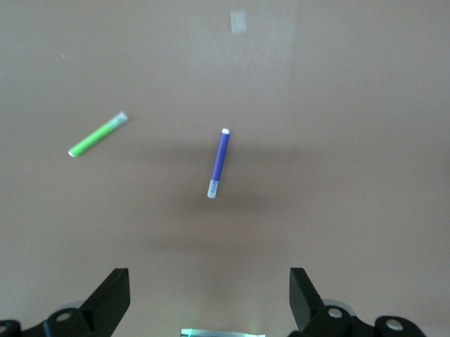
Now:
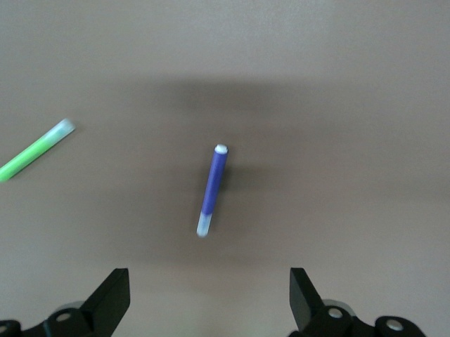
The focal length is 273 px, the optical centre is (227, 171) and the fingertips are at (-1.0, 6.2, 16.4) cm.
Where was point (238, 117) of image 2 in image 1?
[236, 111]
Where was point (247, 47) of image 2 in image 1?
[242, 65]
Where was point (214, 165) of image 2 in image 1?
[221, 142]
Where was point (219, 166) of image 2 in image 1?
[224, 143]
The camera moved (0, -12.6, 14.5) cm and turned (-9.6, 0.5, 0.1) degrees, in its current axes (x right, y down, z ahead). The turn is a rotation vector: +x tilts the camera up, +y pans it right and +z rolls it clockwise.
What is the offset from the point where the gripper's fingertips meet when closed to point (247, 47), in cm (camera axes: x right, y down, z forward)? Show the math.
Same point in image 1: (242, 65)
Lens distortion: small
With the camera's turn undone = (242, 65) rotated by (9.6, -0.5, -0.1) degrees = (241, 8)
Shift in y = 8 − 47 = -39 px
Pixels from centre = 8 − 171 = -163 px
Depth = (focal length × move down − pixels from centre × move ahead) ÷ shift = (273 × (-12.6) − (-163) × 14.5) ÷ (-39) = (-3439.8 − (-2363.5)) ÷ (-39) = -1076.3 ÷ (-39) = 27.6 cm
Right of the camera = (x − centre x) × depth ÷ focal length = (247 − 227) × 27.6 ÷ 273 = 2.0 cm
Down from the camera = (y − centre y) × depth ÷ focal length = (47 − 171) × 27.6 ÷ 273 = -12.5 cm
Offset = (right, down, depth) − fingertips = (2.0, -12.5, 27.6) − (-1.0, 6.2, 16.4) = (3.0, -18.7, 11.2) cm
Is that point where the fingertips would close? no
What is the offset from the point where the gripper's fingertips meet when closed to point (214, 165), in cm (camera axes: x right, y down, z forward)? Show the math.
Same point in image 1: (221, 142)
Lens distortion: small
With the camera's turn undone = (221, 142) rotated by (9.6, -0.5, -0.1) degrees = (218, 94)
Shift in y = 94 − 165 = -71 px
Pixels from centre = 94 − 171 = -77 px
Depth = (focal length × move down − pixels from centre × move ahead) ÷ shift = (273 × (-12.6) − (-77) × 14.5) ÷ (-71) = (-3439.8 − (-1116.5)) ÷ (-71) = -2323.3 ÷ (-71) = 32.7 cm
Right of the camera = (x − centre x) × depth ÷ focal length = (214 − 227) × 32.7 ÷ 273 = -1.6 cm
Down from the camera = (y − centre y) × depth ÷ focal length = (165 − 171) × 32.7 ÷ 273 = -0.7 cm
Offset = (right, down, depth) − fingertips = (-1.6, -0.7, 32.7) − (-1.0, 6.2, 16.4) = (-0.6, -6.9, 16.3) cm
Is that point where the fingertips would close? no
